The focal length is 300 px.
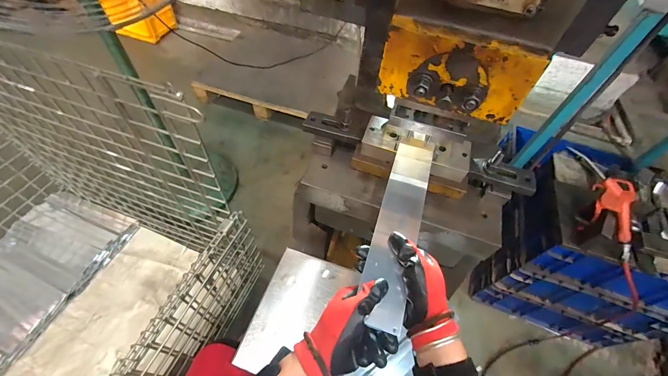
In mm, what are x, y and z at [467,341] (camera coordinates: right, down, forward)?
(468, 538, 1040)

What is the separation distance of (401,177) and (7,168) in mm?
1166

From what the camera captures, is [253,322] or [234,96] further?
[234,96]

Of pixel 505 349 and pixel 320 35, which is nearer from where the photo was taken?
pixel 505 349

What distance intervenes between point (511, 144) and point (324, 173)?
963mm

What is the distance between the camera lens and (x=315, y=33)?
169.5cm

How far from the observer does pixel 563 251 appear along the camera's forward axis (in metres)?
0.750

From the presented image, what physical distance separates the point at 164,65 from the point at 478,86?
71.46 inches

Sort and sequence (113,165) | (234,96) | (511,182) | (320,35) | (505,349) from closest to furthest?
1. (511,182)
2. (113,165)
3. (505,349)
4. (234,96)
5. (320,35)

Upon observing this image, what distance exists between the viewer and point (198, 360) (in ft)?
1.799

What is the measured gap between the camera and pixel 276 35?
180.3cm

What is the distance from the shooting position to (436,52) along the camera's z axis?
0.326 metres

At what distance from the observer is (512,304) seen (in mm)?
1057

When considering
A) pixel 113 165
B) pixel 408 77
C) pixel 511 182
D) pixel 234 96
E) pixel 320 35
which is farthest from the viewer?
pixel 320 35

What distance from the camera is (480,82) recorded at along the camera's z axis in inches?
13.27

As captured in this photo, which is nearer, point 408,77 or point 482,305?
point 408,77

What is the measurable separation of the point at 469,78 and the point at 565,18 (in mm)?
94

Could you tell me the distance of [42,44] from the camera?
0.636m

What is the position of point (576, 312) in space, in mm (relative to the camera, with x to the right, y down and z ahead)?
(768, 392, 937)

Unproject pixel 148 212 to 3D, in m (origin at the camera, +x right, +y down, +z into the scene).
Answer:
(-0.595, 0.078, 0.948)

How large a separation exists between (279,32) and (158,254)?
1.423 m

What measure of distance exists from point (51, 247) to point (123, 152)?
2.491 feet

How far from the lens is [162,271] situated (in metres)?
0.954
